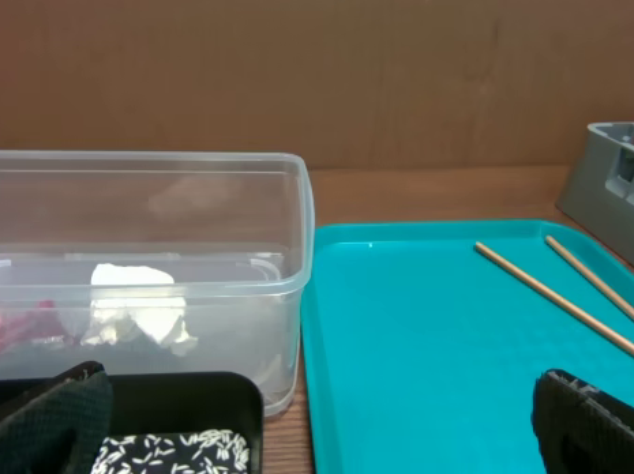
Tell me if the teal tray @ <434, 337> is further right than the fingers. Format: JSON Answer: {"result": true}
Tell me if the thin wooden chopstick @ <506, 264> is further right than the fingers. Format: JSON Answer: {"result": true}
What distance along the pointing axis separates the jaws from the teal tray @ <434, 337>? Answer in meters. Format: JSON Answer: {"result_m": 0.200}
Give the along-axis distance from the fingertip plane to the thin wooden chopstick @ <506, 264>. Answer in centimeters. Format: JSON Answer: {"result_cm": 28.8}
